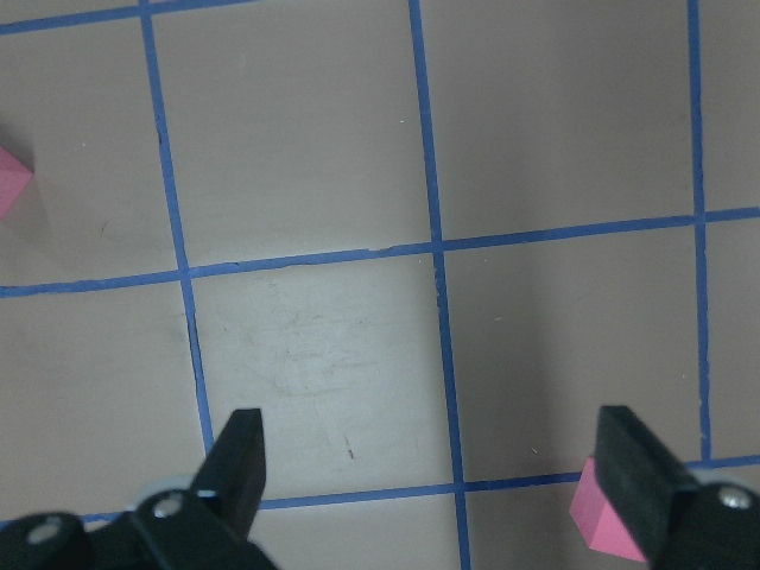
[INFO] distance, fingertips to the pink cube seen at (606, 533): 41 centimeters
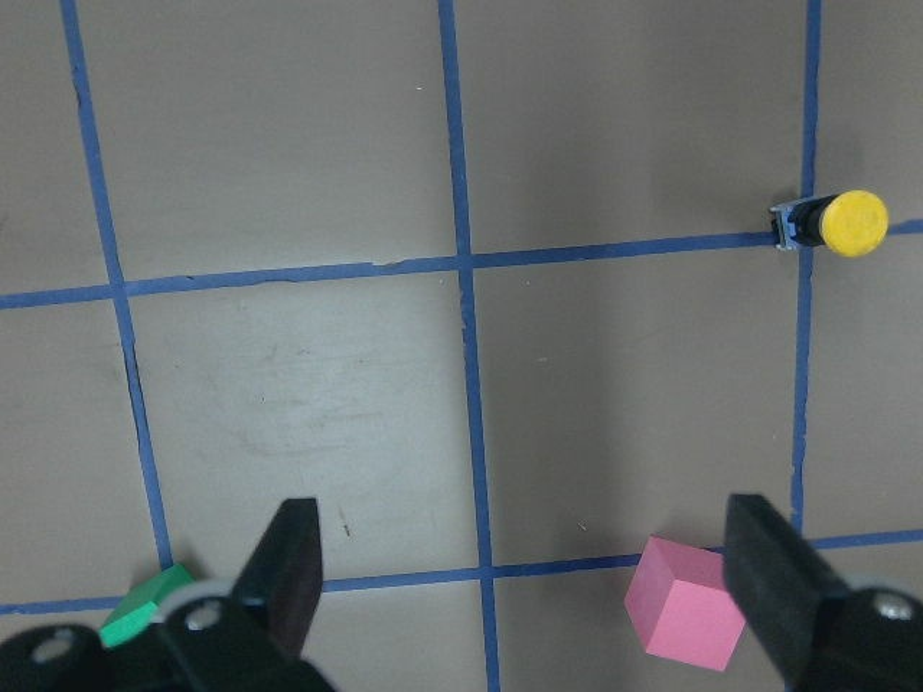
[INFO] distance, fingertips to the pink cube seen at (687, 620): 37 centimeters
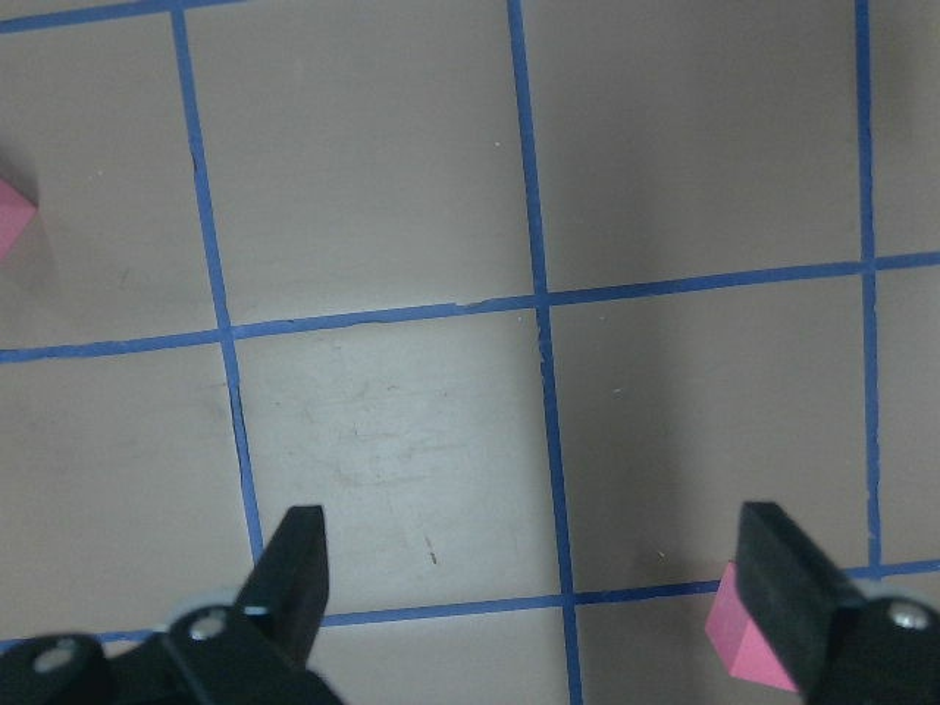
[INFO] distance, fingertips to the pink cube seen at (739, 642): 40 centimeters
